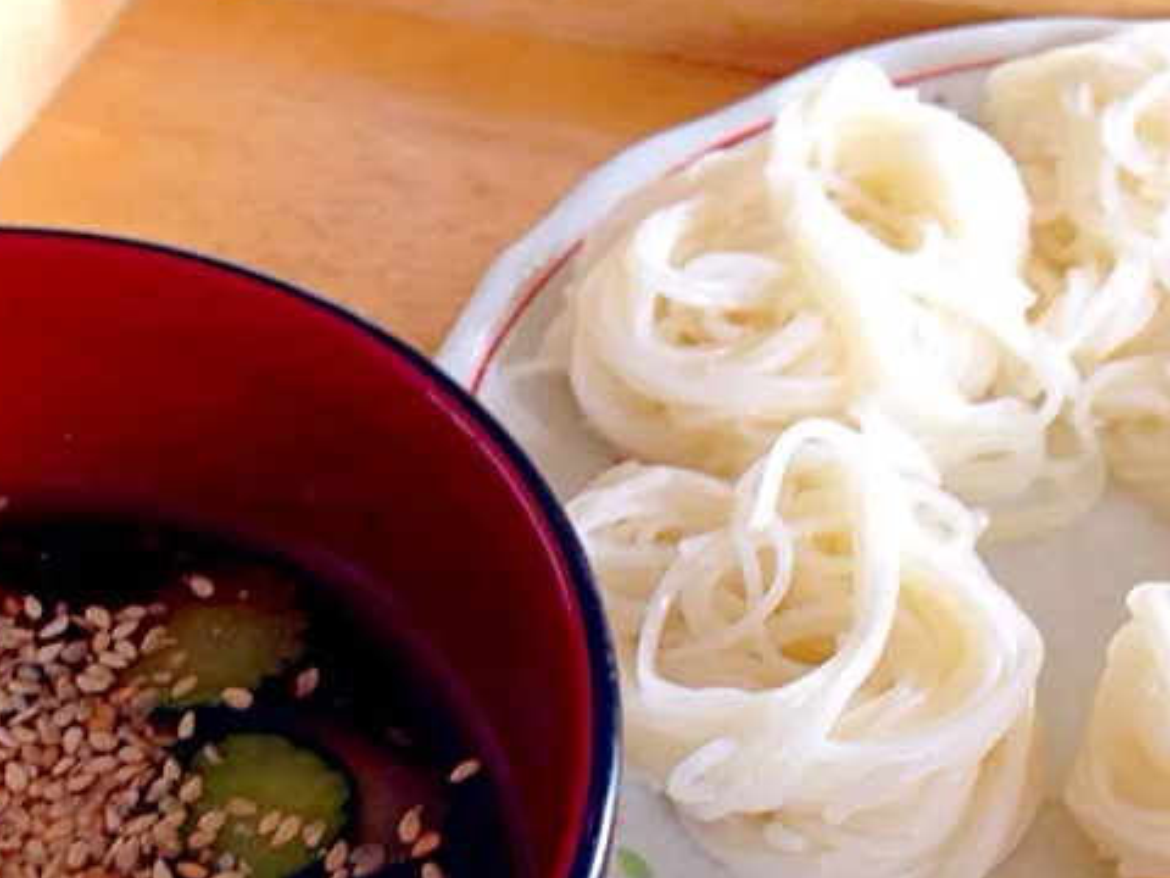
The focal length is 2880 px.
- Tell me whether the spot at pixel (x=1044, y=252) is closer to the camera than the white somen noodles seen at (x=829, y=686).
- nope
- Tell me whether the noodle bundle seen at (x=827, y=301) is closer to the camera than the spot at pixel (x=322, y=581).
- nope
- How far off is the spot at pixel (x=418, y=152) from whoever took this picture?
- approx. 38.9 centimetres
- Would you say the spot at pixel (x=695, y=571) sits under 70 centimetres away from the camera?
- yep
